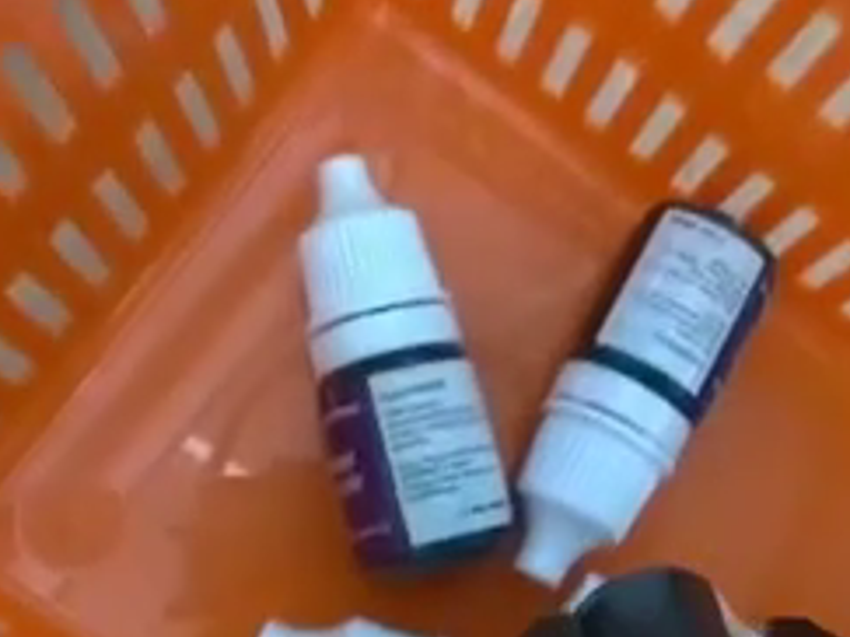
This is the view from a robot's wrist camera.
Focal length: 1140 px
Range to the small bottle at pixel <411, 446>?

12.9 cm

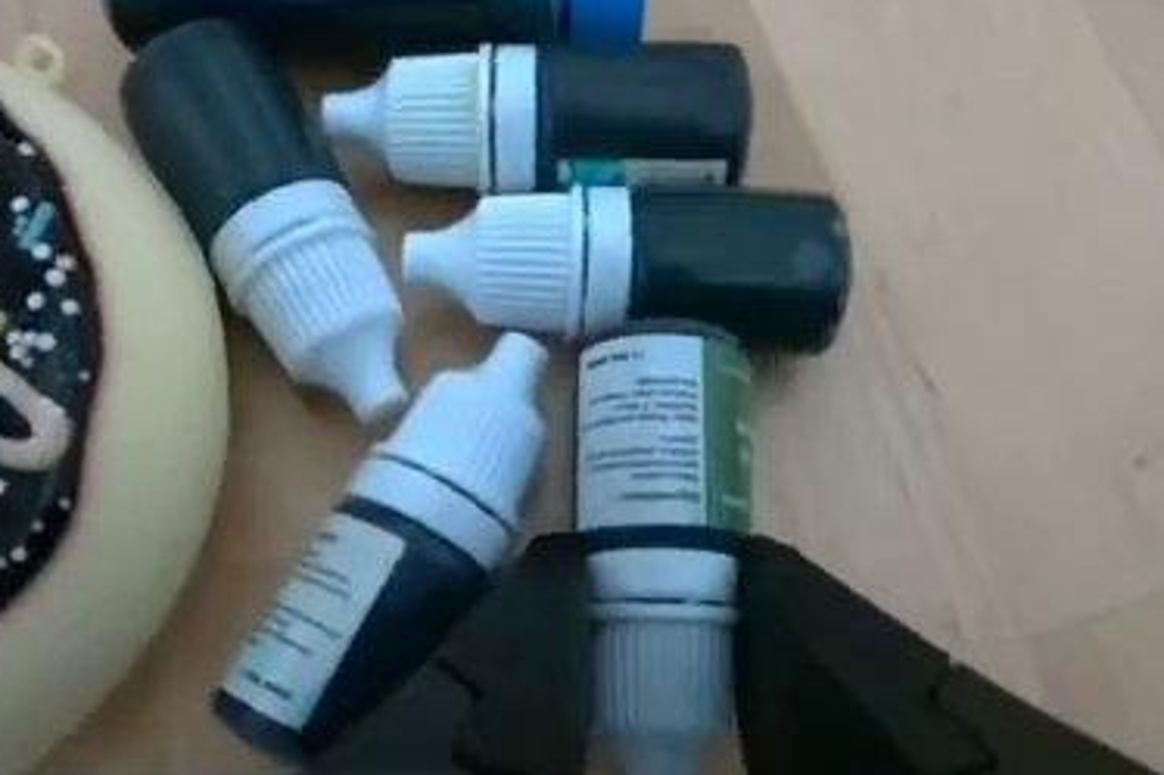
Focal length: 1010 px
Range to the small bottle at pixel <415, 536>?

9.9 cm

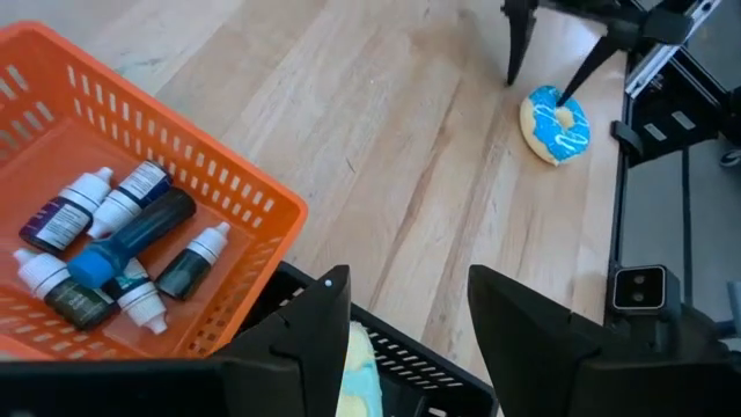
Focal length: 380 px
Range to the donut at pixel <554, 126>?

36.5 cm

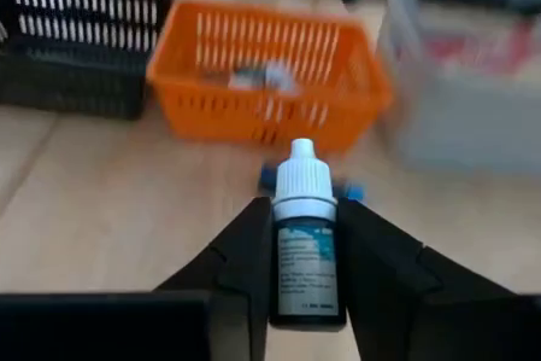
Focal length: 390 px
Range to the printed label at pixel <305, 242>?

9.0 cm

